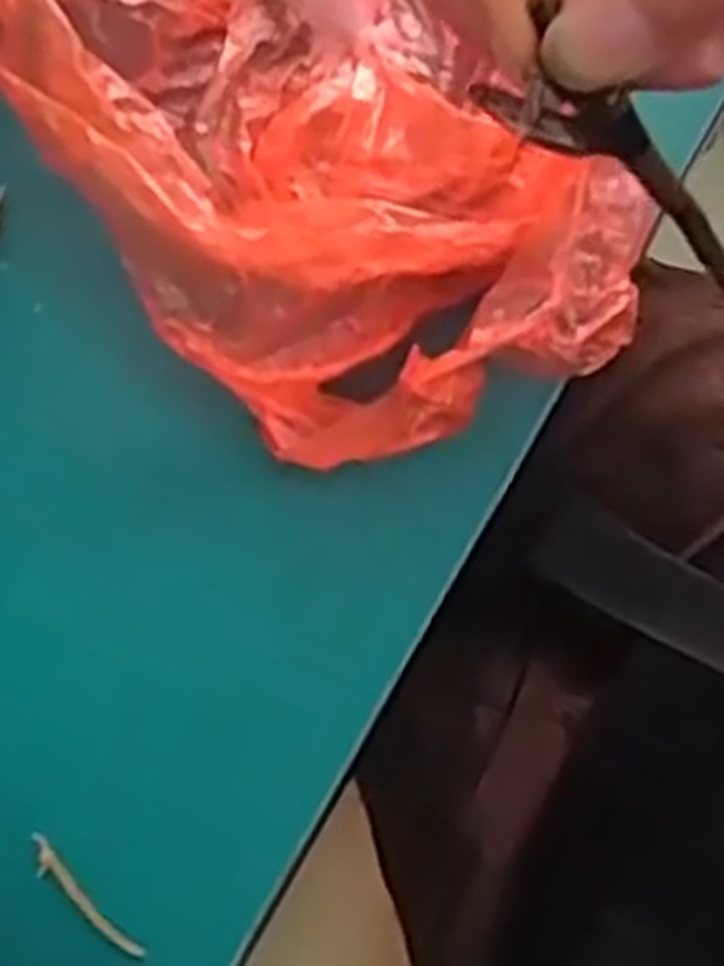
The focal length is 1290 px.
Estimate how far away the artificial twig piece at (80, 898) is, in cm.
27.2
